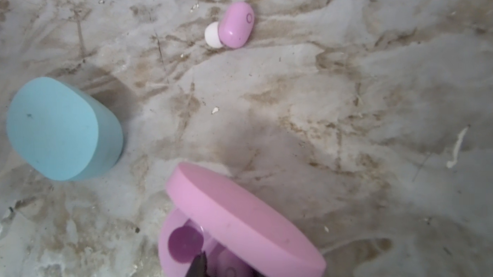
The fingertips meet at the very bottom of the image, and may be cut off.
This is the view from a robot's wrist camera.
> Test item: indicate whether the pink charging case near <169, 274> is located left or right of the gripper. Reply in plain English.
The side of the gripper that the pink charging case near <169, 274> is on is the left.
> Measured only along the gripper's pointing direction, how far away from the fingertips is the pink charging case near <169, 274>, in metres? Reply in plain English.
Looking down the gripper's axis, the fingertips are behind the pink charging case near <169, 274> by 0.005 metres.
